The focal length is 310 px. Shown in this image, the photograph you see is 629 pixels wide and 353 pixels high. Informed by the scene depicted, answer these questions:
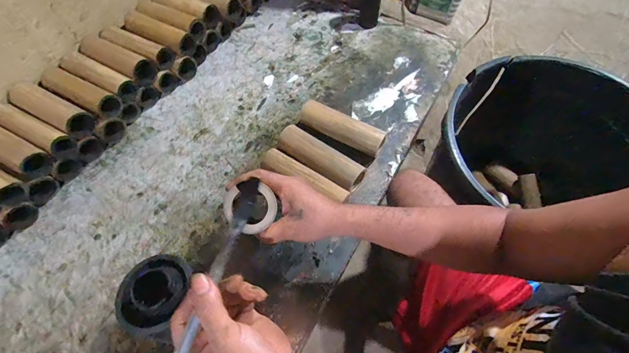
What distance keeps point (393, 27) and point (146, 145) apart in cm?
67.8

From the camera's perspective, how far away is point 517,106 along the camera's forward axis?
2.729ft

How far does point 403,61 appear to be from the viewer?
0.760m

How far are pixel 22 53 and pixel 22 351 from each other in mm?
550

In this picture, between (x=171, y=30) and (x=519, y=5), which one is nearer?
(x=171, y=30)

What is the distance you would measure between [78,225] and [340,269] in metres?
0.493

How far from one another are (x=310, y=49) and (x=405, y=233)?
0.583m

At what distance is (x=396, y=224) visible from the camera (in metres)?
0.381

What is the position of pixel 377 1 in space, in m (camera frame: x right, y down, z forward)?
(0.162, -0.451, 0.793)

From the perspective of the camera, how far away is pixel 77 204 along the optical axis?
0.599m

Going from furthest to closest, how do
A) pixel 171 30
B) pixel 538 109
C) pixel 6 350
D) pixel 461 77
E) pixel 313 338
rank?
pixel 461 77
pixel 313 338
pixel 538 109
pixel 171 30
pixel 6 350

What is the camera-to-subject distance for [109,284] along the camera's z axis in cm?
51.4

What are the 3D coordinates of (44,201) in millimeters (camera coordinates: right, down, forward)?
(-519, 49, 594)

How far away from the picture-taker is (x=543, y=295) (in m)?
0.451

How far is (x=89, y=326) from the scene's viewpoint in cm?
48.2

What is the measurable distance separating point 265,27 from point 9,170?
645mm

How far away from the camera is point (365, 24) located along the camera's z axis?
0.868 metres

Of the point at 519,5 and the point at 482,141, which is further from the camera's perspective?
the point at 519,5

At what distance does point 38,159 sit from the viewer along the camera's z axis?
563mm

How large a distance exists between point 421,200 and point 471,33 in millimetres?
966

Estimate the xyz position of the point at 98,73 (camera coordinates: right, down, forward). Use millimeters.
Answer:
(-445, -214, 637)

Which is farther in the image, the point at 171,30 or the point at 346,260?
the point at 171,30

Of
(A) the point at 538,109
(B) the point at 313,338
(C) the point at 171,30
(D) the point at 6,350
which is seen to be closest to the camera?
(D) the point at 6,350
